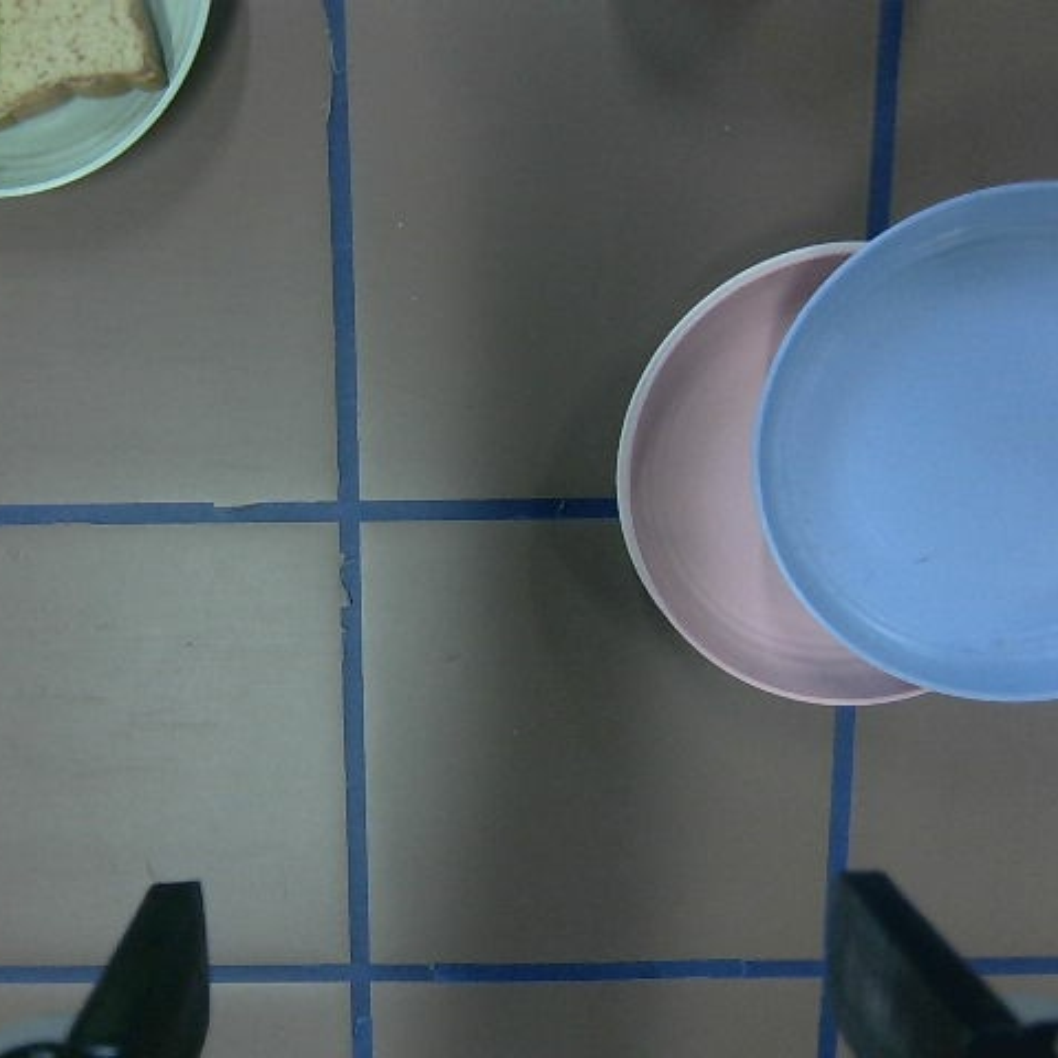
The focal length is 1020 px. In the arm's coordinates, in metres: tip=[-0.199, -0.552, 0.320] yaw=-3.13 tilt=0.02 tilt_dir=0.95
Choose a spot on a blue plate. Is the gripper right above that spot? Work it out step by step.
Blue plate: at (942, 439)
Going straight down, the gripper lands at: (470, 564)
Gap right in the picture: about 0.217 m
Gap up in the picture: about 0.055 m
Picture right, in the arm's axes = (cos(yaw), sin(yaw)) = (cos(-3.13), sin(-3.13)) = (-1.000, -0.012)
Picture up, in the arm's axes = (-sin(yaw), cos(yaw)) = (0.012, -1.000)
Move = gap right * picture right + gap up * picture up = 0.217 * (-1.000, -0.012) + 0.055 * (0.012, -1.000) = (-0.216, -0.058) m
New position = tip + move = (-0.199, -0.552) + (-0.216, -0.058) = (-0.415, -0.610) m
Distance to move = sqrt((-0.216)^2 + (-0.058)^2) = 0.224 m
Lined up (within 0.02 m)? 0.224 >= 0.02, so no
